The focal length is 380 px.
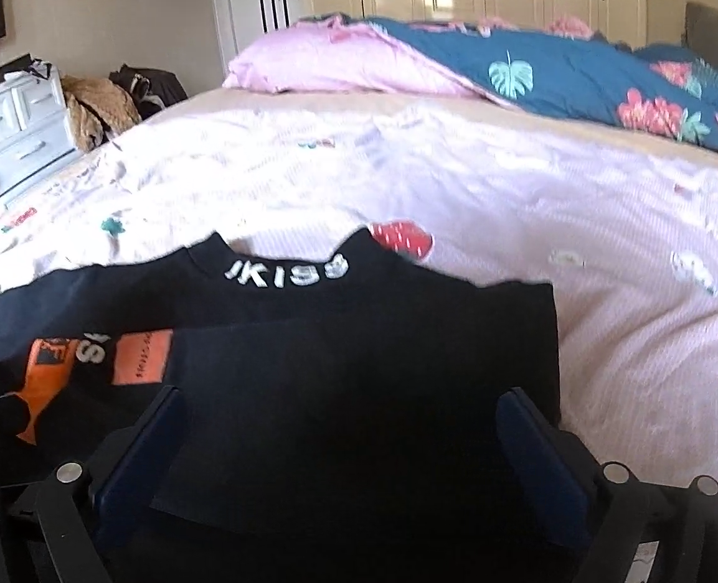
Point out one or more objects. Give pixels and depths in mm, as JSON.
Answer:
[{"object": "blue floral quilt", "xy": [595, 71], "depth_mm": 653}, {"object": "pink strawberry-print bedsheet", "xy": [626, 264], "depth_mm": 277}]

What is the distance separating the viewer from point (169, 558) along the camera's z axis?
0.12m

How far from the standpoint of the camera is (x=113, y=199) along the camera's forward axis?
43.3 cm

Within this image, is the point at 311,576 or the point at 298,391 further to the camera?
the point at 298,391

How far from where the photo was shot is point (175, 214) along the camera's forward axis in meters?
0.38

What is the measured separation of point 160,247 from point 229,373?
0.20 meters

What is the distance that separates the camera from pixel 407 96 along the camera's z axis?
0.89 metres

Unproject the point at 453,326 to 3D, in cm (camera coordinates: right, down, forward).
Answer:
(5.6, 2.1, 22.1)

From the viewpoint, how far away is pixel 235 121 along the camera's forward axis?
0.58m

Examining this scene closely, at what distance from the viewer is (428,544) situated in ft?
0.41

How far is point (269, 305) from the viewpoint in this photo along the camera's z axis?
25.2 centimetres

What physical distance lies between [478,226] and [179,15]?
3.07 meters

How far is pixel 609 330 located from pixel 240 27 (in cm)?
358.9

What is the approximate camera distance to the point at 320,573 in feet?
0.40

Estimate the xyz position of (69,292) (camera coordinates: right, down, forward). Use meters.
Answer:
(-0.251, 0.002, 0.262)

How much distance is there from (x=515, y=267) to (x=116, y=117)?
1794 millimetres

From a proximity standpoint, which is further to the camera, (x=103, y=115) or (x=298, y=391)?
(x=103, y=115)

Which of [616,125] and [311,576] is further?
[616,125]
